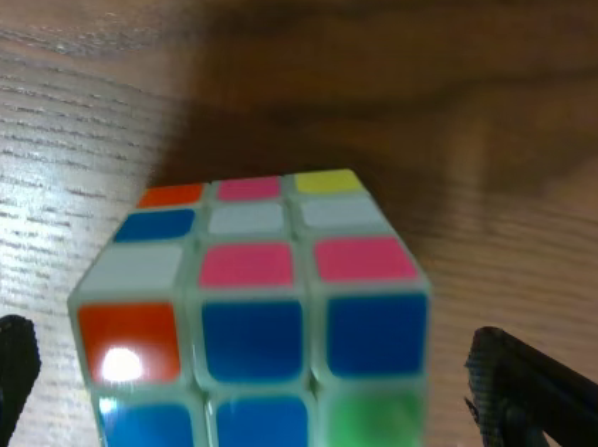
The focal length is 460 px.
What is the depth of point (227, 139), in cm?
11.7
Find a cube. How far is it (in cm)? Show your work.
Position in the image: (260, 419)
Edges: (208, 419), (314, 419)
Size in the image = 314 - 208 = 106 px
Real size ≈ 1.7 cm
Depth = focal length × real size / size in the image = 460 × 1.7 / 106 = 7.4 cm
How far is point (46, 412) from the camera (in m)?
0.144
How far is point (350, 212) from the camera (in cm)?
9.1
